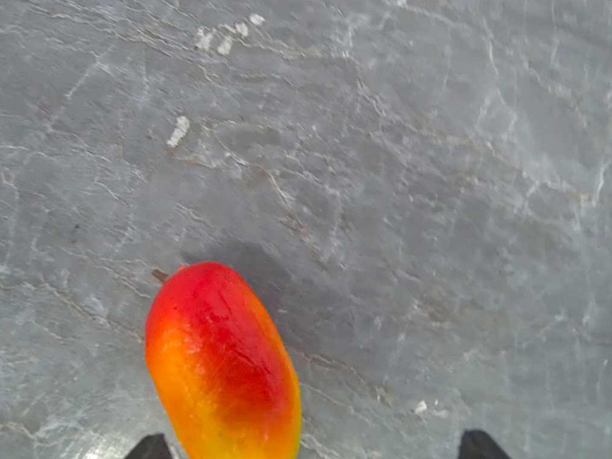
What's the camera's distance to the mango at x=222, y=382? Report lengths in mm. 132 mm.
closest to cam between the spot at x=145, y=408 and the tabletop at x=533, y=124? The spot at x=145, y=408.
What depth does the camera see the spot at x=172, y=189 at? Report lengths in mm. 186 mm.
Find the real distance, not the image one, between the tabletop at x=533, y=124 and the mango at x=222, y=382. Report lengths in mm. 196 mm.
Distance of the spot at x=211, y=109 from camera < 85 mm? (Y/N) N.
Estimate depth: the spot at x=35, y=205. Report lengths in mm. 178 mm.
